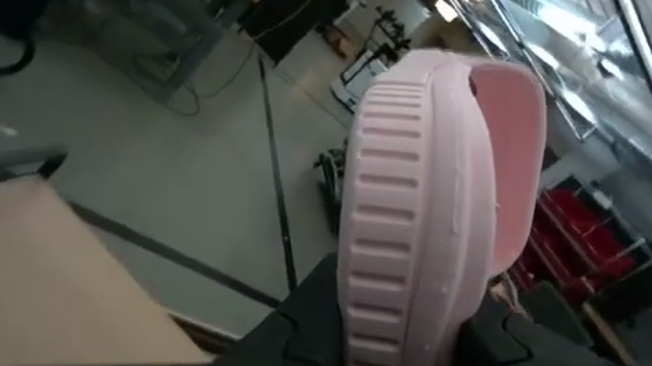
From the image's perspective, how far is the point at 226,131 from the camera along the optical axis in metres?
3.088

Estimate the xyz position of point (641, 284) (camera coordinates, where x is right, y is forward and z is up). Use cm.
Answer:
(312.0, 420.9, -100.5)

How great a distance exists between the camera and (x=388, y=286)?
0.066 metres

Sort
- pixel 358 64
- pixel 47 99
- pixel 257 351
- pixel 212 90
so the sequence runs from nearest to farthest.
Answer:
pixel 257 351 → pixel 47 99 → pixel 212 90 → pixel 358 64

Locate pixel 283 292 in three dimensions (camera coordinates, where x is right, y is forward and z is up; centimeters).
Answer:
(-22.7, 237.6, -59.5)

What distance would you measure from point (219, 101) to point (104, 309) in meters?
3.147

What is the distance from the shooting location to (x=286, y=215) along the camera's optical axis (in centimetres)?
298.8

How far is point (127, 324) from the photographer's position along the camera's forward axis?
32.6cm

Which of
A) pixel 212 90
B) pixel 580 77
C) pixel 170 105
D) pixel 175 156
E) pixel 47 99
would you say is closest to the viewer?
pixel 47 99

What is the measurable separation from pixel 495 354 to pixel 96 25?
9.569ft

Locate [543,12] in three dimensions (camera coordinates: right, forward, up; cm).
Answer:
(238.7, 484.5, 186.4)

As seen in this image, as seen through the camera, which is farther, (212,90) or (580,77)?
(580,77)

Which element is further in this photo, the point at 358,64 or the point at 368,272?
the point at 358,64

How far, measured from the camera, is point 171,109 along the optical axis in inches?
106.88

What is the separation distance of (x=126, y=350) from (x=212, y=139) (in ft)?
8.687

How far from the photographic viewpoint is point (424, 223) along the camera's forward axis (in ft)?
0.210

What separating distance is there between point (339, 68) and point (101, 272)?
5577mm

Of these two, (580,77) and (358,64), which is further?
(358,64)

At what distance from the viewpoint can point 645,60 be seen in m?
3.125

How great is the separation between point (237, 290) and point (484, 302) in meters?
2.114

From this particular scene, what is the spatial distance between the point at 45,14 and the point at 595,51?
15.584 feet

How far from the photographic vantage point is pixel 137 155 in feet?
7.111

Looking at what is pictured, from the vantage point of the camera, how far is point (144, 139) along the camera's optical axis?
2.292 m
